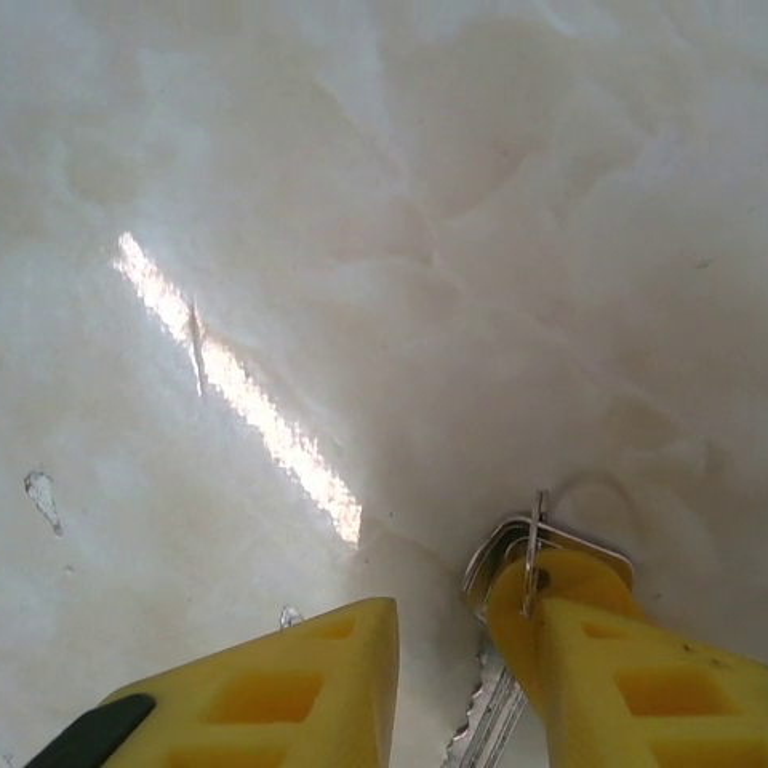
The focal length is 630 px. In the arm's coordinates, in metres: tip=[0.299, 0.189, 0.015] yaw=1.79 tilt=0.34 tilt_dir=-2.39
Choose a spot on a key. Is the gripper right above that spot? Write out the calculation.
Key: at (533, 549)
Where the gripper would land: (476, 609)
Gap right in the picture: about 0.009 m
Gap up in the picture: about 0.011 m
Picture right, in the arm's axes = (cos(yaw), sin(yaw)) = (cos(1.79), sin(1.79)) = (-0.217, 0.976)
Picture up, in the arm's axes = (-sin(yaw), cos(yaw)) = (-0.976, -0.217)
Move = gap right * picture right + gap up * picture up = 0.009 * (-0.217, 0.976) + 0.011 * (-0.976, -0.217) = (-0.013, 0.006) m
Target = tip + move = (0.299, 0.189) + (-0.013, 0.006) = (0.286, 0.195) m
Length of the move = sqrt((-0.013)^2 + 0.006^2) = 0.014 m
Lined up (within 0.02 m)? 0.014 < 0.02, so yes
